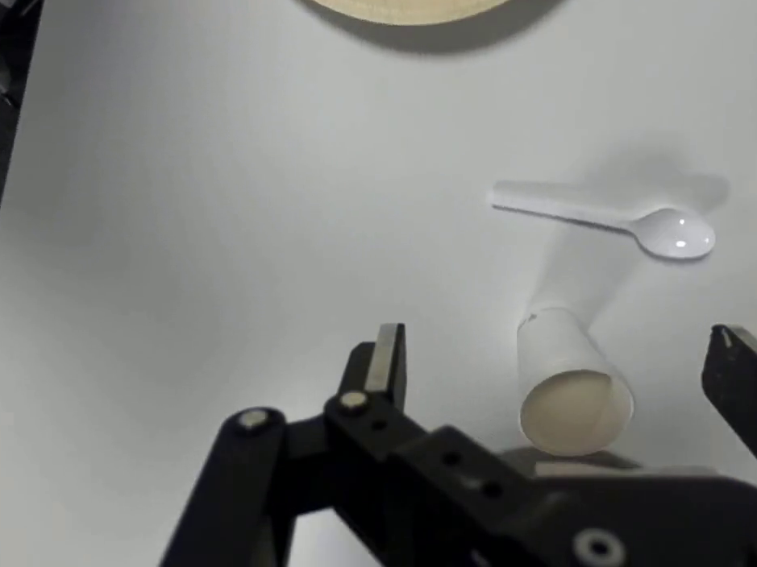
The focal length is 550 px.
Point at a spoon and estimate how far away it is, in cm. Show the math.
Location: (672, 231)
Opposite edges: (490, 194), (714, 242)
Size in pixels = √((714 - 490)² + (242 - 194)²) = 229 px
Physical size ≈ 16.5 cm
Distance from the camera = focal length × physical size / size in pixels = 550 × 16.5 / 229 = 39.6 cm
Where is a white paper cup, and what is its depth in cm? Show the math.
Location: (576, 403)
Opposite edges: (520, 383), (622, 380)
Size in pixels = √((622 - 520)² + (383 - 380)²) = 102 px
Physical size ≈ 6.9 cm
Distance from the camera = focal length × physical size / size in pixels = 550 × 6.9 / 102 = 37.2 cm
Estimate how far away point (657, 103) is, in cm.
37.6
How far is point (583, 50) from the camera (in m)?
0.36
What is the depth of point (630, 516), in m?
0.08
